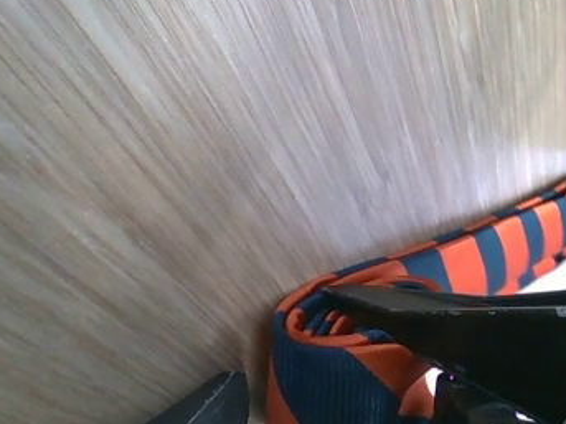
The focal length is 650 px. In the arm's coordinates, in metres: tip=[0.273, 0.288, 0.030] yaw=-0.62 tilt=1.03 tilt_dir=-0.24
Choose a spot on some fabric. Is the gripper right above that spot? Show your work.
Fabric: pixel (349, 396)
Going straight down, the gripper lands at: (333, 382)
Gap right in the picture: about -0.008 m (as if seen from straight overhead; perspective puts the point's pixel right of the landing spot)
Gap up in the picture: about 0.006 m (as if seen from straight overhead; perspective puts the point's pixel below the landing spot)
Picture right, in the arm's axes = (cos(yaw), sin(yaw)) = (cos(-0.62), sin(-0.62)) = (0.814, -0.581)
Picture up, in the arm's axes = (-sin(yaw), cos(yaw)) = (0.581, 0.814)
Move = gap right * picture right + gap up * picture up = -0.008 * (0.814, -0.581) + 0.006 * (0.581, 0.814) = (-0.003, 0.010) m
Target = tip + move = (0.273, 0.288) + (-0.003, 0.010) = (0.270, 0.298) m
Distance to move = sqrt((-0.003)^2 + 0.010^2) = 0.010 m
Lined up (within 0.02 m)? 0.010 < 0.02, so yes
